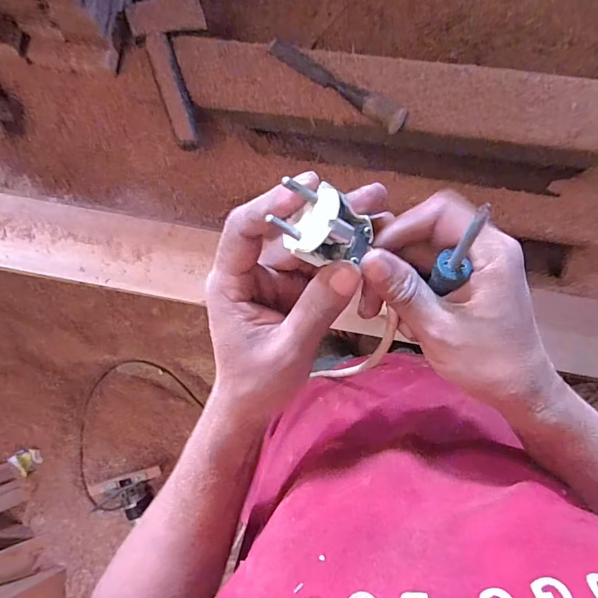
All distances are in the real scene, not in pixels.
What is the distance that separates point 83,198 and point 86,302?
900mm

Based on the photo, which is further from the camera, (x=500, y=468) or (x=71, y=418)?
(x=71, y=418)

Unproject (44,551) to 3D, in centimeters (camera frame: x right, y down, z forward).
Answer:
(-88.2, 88.7, 154.4)

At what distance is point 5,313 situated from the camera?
5.126ft

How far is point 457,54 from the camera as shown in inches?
35.11

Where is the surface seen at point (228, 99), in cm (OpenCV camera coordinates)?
(-11.2, -32.5, 73.1)

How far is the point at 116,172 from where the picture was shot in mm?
822

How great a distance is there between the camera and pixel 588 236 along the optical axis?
0.69 metres

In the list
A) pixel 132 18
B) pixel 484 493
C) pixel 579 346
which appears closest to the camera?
pixel 484 493

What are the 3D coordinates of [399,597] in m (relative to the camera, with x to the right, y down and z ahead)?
(0.043, 0.125, 0.173)

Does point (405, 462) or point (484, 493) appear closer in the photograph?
point (484, 493)

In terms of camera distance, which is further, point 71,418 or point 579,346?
point 71,418

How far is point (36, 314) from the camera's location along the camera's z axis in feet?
5.15

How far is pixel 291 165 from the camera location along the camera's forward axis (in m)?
0.80

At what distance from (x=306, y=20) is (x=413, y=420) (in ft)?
2.96

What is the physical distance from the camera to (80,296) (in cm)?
162.0

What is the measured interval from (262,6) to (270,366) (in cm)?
93.1

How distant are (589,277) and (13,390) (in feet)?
5.58

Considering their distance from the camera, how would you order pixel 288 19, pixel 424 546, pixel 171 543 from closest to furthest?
pixel 424 546 < pixel 171 543 < pixel 288 19

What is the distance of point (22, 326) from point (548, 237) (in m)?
1.64

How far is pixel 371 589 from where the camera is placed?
0.18m

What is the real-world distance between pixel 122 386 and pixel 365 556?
1600mm

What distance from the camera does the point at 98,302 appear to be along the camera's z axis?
163.3 centimetres
